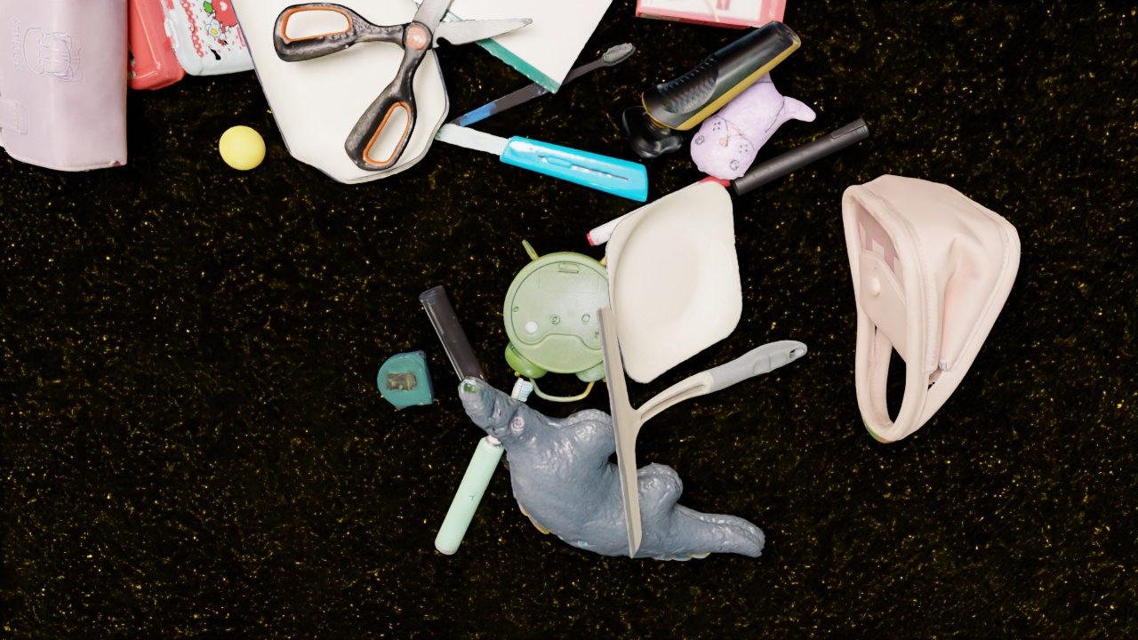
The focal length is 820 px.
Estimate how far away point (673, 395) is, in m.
0.758
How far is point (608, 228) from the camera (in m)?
0.778
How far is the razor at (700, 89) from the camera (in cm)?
72.5
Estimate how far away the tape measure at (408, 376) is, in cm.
83.2
